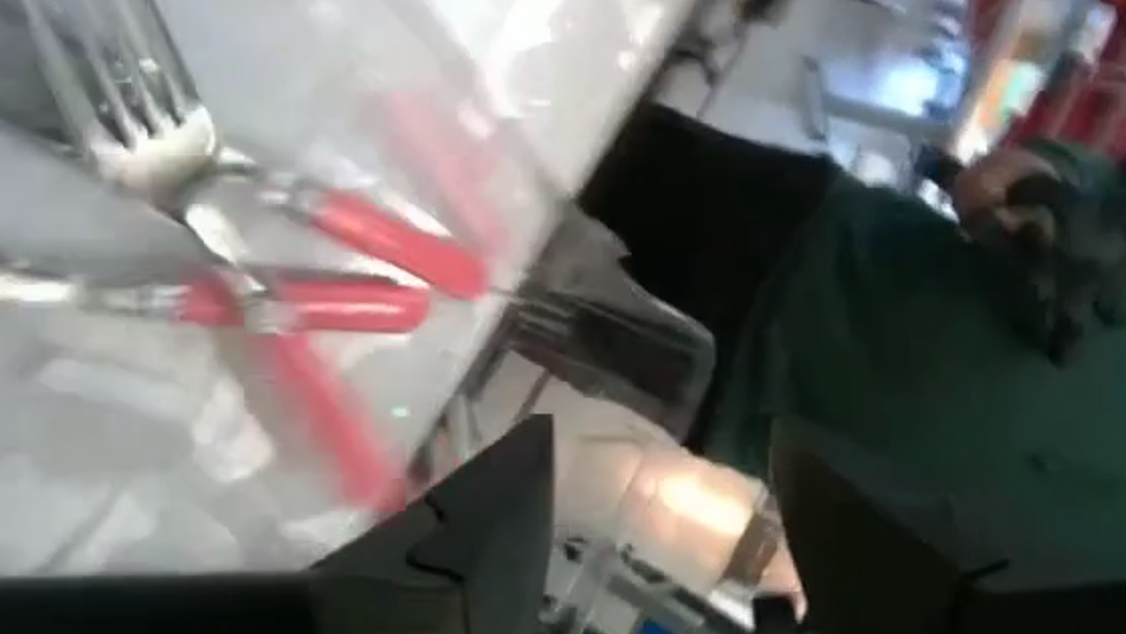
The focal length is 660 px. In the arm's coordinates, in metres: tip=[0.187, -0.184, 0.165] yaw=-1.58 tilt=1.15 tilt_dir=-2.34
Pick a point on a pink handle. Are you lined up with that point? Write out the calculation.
Pink handle: pixel (360, 305)
Spot straight below the gripper: (66, 98)
Error right in the picture ~ 0.031 m
Error up in the picture ~ -0.120 m
Picture right, in the arm's axes = (cos(yaw), sin(yaw)) = (cos(-1.58), sin(-1.58)) = (-0.009, -1.000)
Picture up, in the arm's axes = (-sin(yaw), cos(yaw)) = (1.000, -0.009)
Move = error right * picture right + error up * picture up = 0.031 * (-0.009, -1.000) + (-0.120) * (1.000, -0.009) = (-0.120, -0.030) m
New position = tip + move = (0.187, -0.184) + (-0.120, -0.030) = (0.067, -0.214) m
Distance to move = sqrt((-0.120)**2 + (-0.030)**2) = 0.124 m
Lined up (within 0.02 m)? 0.124 >= 0.02, so no
